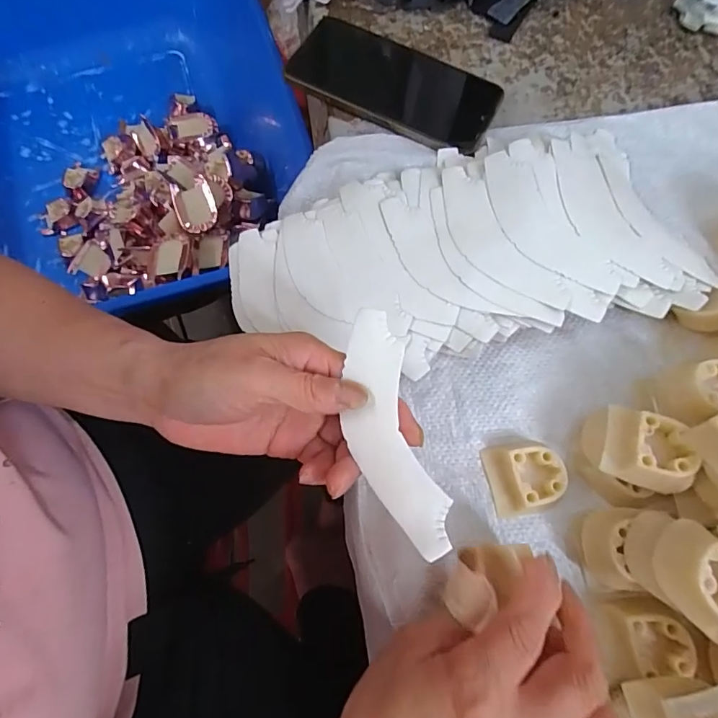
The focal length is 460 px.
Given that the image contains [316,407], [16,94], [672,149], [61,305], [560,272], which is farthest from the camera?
[16,94]

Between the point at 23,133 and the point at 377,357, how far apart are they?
0.71m

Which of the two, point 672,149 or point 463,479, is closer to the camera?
point 463,479

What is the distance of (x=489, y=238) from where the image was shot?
294mm

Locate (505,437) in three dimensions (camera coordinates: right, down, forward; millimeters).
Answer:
(88, 46, 287)

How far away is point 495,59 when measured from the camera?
37.6 centimetres

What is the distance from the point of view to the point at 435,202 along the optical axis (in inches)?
12.04

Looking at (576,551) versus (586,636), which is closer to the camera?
(586,636)

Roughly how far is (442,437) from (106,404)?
0.624 feet

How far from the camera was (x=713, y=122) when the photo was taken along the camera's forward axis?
0.35m

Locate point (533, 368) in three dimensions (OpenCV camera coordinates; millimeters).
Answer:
(111, 4, 299)

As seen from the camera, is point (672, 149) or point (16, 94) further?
point (16, 94)

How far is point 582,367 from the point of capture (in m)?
0.30

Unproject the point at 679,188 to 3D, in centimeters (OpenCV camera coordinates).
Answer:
(24.5, -13.2, 34.9)

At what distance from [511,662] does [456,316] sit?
0.17 metres

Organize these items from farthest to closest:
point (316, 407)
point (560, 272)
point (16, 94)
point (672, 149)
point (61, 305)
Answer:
point (16, 94) → point (672, 149) → point (560, 272) → point (61, 305) → point (316, 407)

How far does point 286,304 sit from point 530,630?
0.21m

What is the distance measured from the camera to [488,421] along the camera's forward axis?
28.7cm

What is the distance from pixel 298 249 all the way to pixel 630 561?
0.26 meters

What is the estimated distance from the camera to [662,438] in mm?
257

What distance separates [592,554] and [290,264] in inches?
9.52

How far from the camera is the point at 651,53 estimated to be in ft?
1.27

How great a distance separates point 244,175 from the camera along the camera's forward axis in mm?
494
